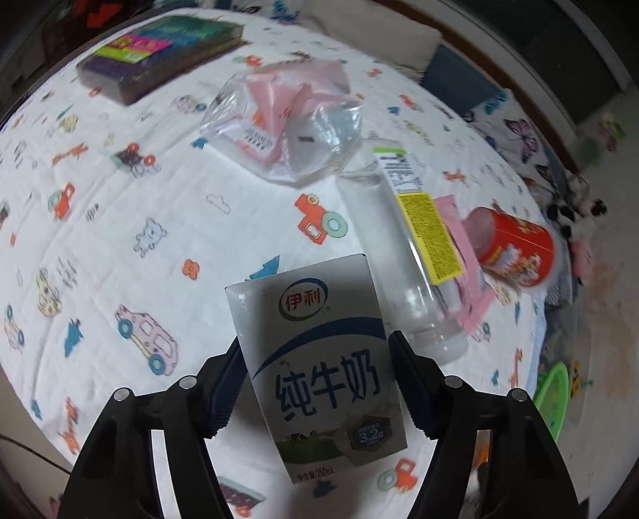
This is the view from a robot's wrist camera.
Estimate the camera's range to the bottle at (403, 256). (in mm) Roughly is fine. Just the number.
199

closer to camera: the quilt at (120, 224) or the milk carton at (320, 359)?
milk carton

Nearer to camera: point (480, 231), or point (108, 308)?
point (108, 308)

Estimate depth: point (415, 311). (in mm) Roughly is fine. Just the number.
187

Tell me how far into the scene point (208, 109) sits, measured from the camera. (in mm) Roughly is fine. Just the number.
171

